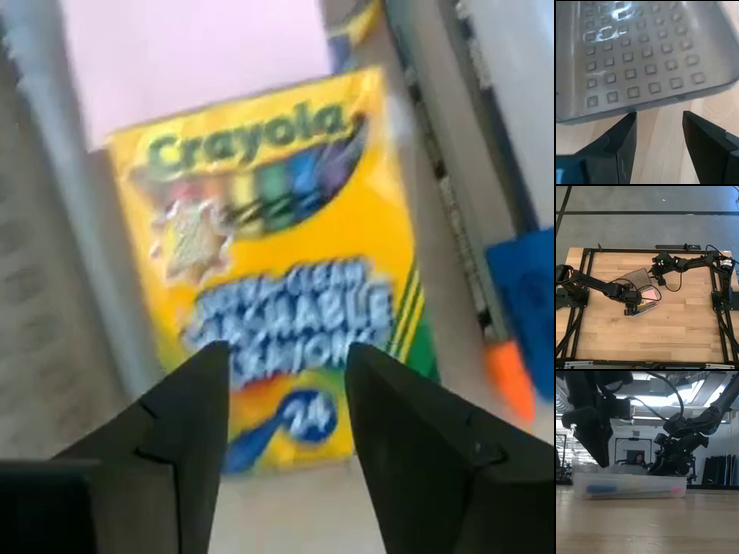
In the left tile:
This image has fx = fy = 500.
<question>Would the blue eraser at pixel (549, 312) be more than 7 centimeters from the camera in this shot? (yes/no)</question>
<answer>yes</answer>
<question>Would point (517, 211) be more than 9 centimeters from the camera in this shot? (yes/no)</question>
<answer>yes</answer>
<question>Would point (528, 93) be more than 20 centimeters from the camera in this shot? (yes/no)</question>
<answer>no</answer>
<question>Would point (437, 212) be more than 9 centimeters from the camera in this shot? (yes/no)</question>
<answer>yes</answer>
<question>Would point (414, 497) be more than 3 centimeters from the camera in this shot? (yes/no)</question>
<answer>yes</answer>
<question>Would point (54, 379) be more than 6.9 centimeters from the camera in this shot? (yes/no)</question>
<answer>yes</answer>
